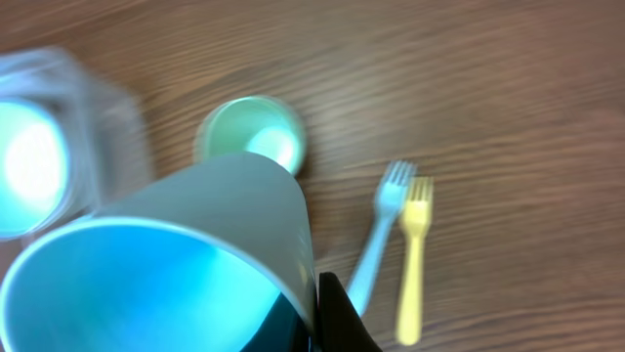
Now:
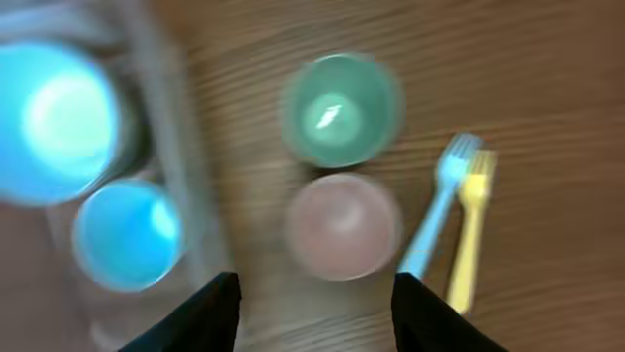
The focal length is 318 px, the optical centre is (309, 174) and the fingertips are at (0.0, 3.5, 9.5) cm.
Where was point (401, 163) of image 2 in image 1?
[345, 192]
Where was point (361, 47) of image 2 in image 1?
[299, 83]
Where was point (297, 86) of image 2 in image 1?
[208, 128]
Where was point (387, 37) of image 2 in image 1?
[322, 73]
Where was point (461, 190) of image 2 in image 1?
[401, 217]
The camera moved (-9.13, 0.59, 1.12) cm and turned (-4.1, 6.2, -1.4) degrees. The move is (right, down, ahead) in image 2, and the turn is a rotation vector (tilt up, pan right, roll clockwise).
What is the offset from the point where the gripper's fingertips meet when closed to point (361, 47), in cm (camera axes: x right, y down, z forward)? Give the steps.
Same point in image 1: (299, 83)
Lens distortion: small
With the camera's turn undone = (299, 83) rotated by (4.1, -6.2, 1.4) degrees = (266, 56)
Parallax in x = 266 - 361 = -95 px
Pixels from centre = 266 - 309 = -43 px
Depth = (focal length * move right - pixels from centre * move ahead) / parallax = (318 * (-9.13) - (-43) * 1.12) / (-95) = (-2903.34 - (-48.16)) / (-95) = -2855.18 / (-95) = 30.1 cm
Right of the camera = (x - centre x) * depth / focal length = (361 - 309) * 30.1 / 318 = 4.9 cm
Down from the camera = (y - centre y) * depth / focal length = (47 - 174) * 30.1 / 318 = -12.0 cm
From the fingertips = (right, down, depth) - fingertips = (4.9, -12.0, 30.1) - (0.0, 3.5, 9.5) = (4.9, -15.5, 20.6) cm
Would closing now pinch that exact spot? no
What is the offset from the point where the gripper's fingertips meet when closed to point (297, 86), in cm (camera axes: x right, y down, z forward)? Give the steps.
Same point in image 1: (208, 128)
Lens distortion: small
With the camera's turn undone = (208, 128) rotated by (4.1, -6.2, 1.4) degrees = (168, 99)
Parallax in x = 168 - 297 = -129 px
Pixels from centre = 168 - 309 = -141 px
Depth = (focal length * move right - pixels from centre * move ahead) / parallax = (318 * (-9.13) - (-141) * 1.12) / (-129) = (-2903.34 - (-157.92)) / (-129) = -2745.42 / (-129) = 21.3 cm
Right of the camera = (x - centre x) * depth / focal length = (297 - 309) * 21.3 / 318 = -0.8 cm
Down from the camera = (y - centre y) * depth / focal length = (86 - 174) * 21.3 / 318 = -5.9 cm
From the fingertips = (right, down, depth) - fingertips = (-0.8, -5.9, 21.3) - (0.0, 3.5, 9.5) = (-0.8, -9.4, 11.8) cm
Would closing now pinch that exact spot? no
